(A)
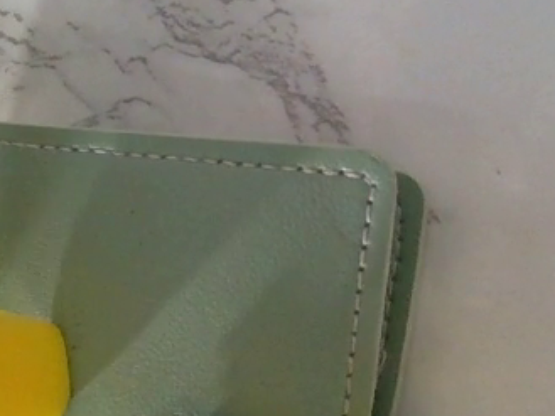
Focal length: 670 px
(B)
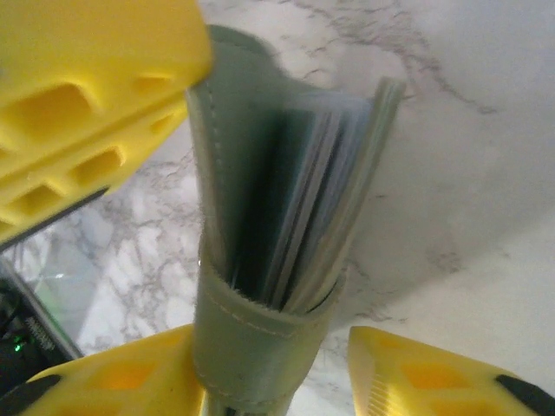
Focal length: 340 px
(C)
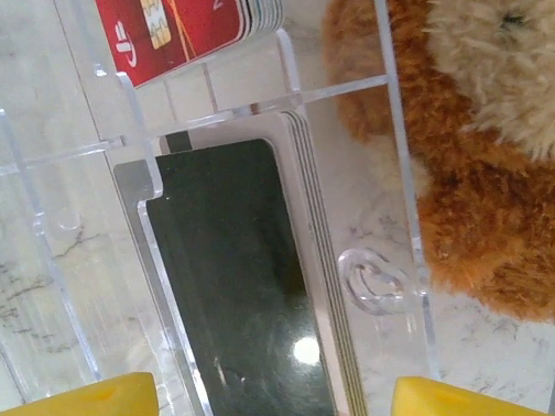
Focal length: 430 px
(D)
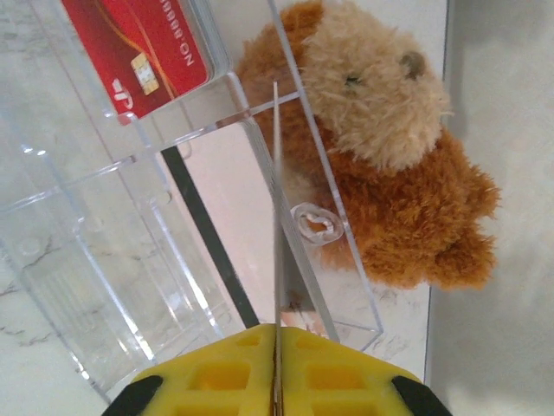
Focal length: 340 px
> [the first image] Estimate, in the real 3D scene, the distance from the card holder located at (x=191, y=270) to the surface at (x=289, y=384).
About 22 millimeters, straight-line.
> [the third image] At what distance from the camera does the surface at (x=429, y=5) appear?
About 132 millimeters from the camera.
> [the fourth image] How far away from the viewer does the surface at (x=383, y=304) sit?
It's about 298 millimeters away.
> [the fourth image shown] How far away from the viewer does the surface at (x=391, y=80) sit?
It's roughly 145 millimeters from the lens.
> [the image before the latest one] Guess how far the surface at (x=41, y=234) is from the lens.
149 millimeters or so.
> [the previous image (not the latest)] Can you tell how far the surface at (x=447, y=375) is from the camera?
I'd estimate 255 millimeters.
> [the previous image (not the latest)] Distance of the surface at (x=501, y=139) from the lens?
Looks like 140 millimeters.
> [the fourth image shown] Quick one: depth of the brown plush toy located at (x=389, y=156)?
I'd say 159 millimeters.
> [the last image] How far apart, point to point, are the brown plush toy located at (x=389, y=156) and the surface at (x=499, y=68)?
Estimated: 325 millimeters.
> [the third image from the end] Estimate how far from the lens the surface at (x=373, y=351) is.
The camera is 74 millimeters from the surface at (x=373, y=351).
